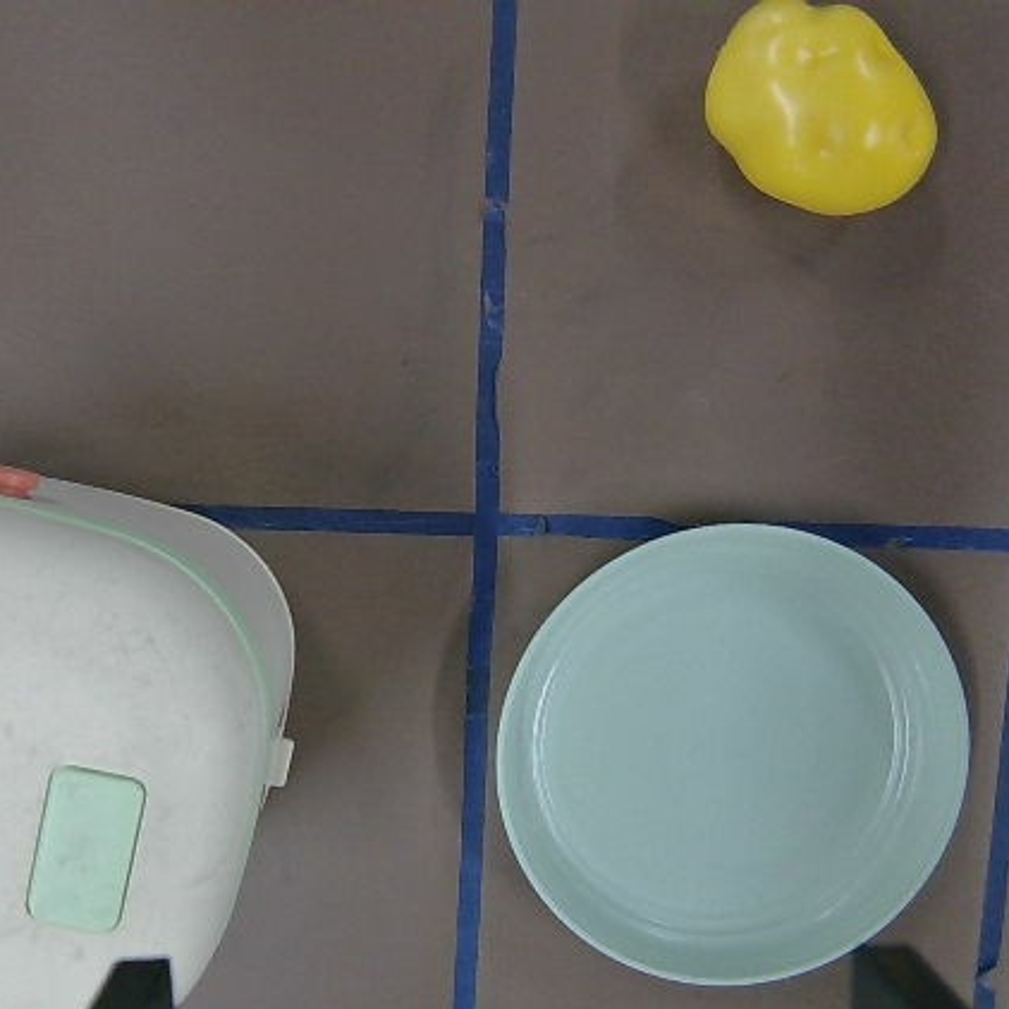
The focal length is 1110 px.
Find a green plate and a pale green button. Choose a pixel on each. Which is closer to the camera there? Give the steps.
Green plate: pixel (735, 740), depth: about 48.7 cm
Pale green button: pixel (92, 818), depth: about 30.3 cm
Compare the depths: 30.3 < 48.7
Closer: pale green button
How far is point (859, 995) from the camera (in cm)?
14.4
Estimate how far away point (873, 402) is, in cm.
47.7
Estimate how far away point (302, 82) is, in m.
0.46
